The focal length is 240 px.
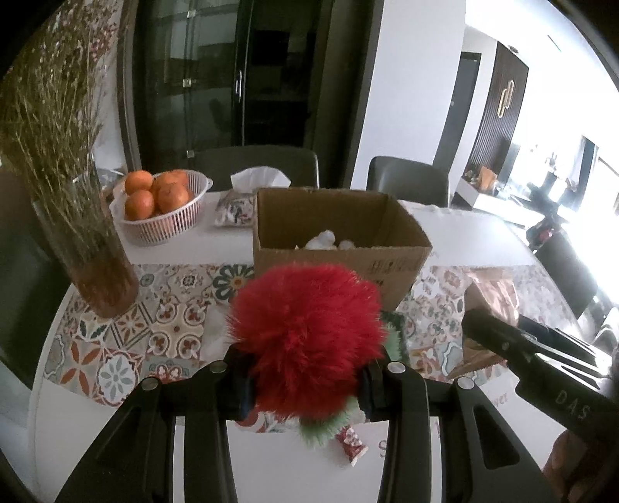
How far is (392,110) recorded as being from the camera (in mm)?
1181

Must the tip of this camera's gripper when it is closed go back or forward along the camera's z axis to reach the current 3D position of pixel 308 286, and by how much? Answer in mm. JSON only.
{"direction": "back", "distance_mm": 40}

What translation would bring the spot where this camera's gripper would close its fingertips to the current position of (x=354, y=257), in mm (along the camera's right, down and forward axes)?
(56, -42, 141)

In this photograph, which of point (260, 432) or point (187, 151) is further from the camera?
point (187, 151)

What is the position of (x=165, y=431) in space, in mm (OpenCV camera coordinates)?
(-44, 52, 50)

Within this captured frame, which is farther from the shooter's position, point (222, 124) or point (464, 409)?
point (222, 124)

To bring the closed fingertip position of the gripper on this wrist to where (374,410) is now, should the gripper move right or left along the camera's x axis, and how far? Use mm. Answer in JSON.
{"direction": "right", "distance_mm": 22}

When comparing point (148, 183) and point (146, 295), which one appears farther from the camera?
point (148, 183)

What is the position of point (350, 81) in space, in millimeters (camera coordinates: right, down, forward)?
(288, -1204, 1220)

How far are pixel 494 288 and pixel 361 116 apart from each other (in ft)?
4.70

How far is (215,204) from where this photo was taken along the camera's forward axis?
583 millimetres

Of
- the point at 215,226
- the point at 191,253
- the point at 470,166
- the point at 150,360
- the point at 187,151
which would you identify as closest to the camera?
the point at 150,360

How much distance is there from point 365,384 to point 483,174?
9.882 feet

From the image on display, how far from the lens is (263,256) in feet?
0.83

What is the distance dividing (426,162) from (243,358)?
1.80 m

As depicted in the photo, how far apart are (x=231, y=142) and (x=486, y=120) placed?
2732 mm

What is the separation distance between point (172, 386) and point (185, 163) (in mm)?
1719

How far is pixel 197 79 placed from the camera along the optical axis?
1.00 meters

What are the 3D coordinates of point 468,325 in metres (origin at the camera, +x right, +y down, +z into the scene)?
(0.096, 0.037, 0.114)

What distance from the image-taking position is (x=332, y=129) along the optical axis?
57.67 inches

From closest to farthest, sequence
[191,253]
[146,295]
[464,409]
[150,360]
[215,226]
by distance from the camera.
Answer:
[464,409] → [150,360] → [146,295] → [191,253] → [215,226]

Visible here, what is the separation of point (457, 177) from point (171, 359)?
3228 millimetres

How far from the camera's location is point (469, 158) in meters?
2.16

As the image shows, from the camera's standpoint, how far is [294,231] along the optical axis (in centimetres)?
41.0

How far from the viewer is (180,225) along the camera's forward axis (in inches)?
18.14

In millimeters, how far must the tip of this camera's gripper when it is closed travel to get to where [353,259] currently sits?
159

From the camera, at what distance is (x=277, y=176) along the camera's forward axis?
1.634ft
